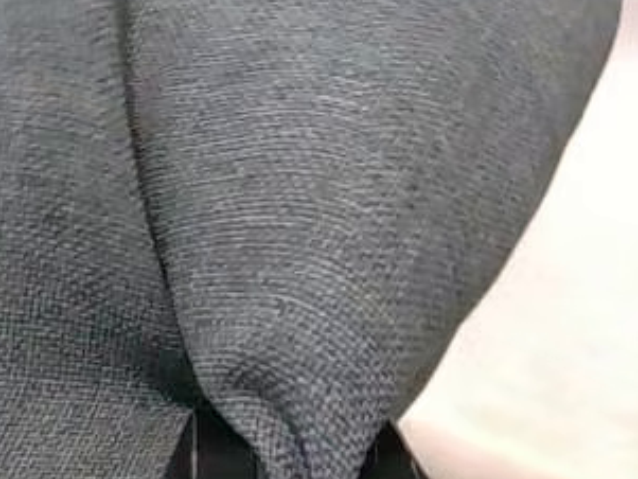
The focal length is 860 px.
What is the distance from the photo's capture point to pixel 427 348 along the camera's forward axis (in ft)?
0.294

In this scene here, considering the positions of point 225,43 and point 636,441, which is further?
point 636,441

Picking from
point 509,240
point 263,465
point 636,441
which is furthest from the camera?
point 636,441

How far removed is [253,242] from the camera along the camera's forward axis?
94 millimetres

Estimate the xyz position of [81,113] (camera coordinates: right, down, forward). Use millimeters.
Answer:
(-30, -16, 108)

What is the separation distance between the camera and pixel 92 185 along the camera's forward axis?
0.105 metres

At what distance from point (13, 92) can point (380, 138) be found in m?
0.046

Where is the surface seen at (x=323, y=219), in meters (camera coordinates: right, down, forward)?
(0.000, -0.002, 0.094)

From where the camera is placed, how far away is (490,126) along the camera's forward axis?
4.40 inches

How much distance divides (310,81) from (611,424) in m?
0.447

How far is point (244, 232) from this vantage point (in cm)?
9.5

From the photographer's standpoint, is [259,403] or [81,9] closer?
[259,403]

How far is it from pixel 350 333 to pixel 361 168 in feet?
0.071

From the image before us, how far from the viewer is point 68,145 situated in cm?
10.5

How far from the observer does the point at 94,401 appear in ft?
0.329

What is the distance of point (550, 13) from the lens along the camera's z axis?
5.17 inches

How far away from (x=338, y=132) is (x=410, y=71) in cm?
1.5

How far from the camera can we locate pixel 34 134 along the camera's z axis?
104 millimetres

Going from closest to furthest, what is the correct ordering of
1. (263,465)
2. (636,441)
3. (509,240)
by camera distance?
1. (263,465)
2. (509,240)
3. (636,441)

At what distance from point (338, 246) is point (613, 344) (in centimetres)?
49.3

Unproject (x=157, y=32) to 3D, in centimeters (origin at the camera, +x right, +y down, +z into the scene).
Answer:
(-2.2, -2.8, 11.8)

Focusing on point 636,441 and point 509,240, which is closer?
point 509,240
